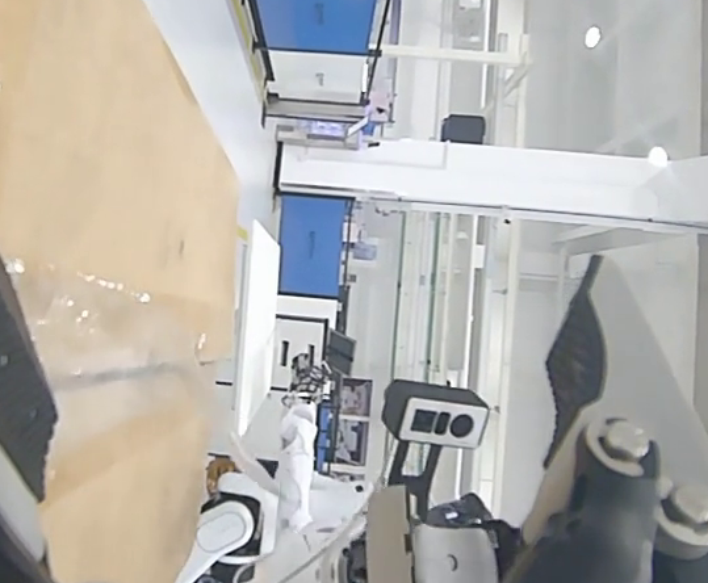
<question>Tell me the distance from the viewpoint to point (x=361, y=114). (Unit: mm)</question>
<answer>6091 millimeters</answer>
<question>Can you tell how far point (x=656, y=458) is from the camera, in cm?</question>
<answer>8.6 centimeters</answer>
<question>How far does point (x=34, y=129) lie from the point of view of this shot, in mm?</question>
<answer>125 millimeters</answer>
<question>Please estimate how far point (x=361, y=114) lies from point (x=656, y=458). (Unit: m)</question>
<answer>6.255 meters</answer>
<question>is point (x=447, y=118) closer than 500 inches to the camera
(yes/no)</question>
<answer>Yes</answer>
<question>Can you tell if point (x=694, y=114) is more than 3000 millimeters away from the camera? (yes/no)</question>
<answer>Yes</answer>
